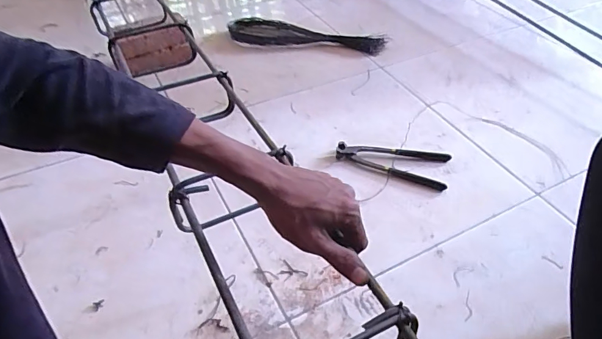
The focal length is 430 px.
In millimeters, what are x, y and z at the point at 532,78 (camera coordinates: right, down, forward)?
(568, -224, 1029)

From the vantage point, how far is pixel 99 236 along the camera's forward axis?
0.701 m

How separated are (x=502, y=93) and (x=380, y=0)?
539 millimetres

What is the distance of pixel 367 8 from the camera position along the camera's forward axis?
127.4 centimetres

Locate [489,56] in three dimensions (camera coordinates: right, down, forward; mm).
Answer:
(490, -294, 1098)

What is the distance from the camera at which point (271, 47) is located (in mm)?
1102

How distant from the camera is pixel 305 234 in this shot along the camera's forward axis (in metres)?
0.363

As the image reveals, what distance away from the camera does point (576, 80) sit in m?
1.000

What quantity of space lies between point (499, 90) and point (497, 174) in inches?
11.34

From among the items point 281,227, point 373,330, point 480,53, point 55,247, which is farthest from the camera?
point 480,53

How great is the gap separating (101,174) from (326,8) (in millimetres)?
854

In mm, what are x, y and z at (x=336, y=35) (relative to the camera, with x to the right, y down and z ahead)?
(94, -351, 1138)

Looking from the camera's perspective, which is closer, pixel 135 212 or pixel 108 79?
pixel 108 79

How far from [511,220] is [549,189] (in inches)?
4.80

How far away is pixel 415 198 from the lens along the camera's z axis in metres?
0.755

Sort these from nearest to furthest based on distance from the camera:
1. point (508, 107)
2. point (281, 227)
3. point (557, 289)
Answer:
1. point (281, 227)
2. point (557, 289)
3. point (508, 107)

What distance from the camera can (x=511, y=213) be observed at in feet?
2.376

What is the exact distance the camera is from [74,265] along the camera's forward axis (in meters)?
0.665

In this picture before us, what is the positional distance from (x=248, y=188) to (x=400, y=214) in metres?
0.422

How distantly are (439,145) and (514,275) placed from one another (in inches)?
11.81

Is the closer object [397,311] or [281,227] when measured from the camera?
[397,311]

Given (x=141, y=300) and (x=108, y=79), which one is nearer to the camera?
(x=108, y=79)

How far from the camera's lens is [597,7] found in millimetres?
1285
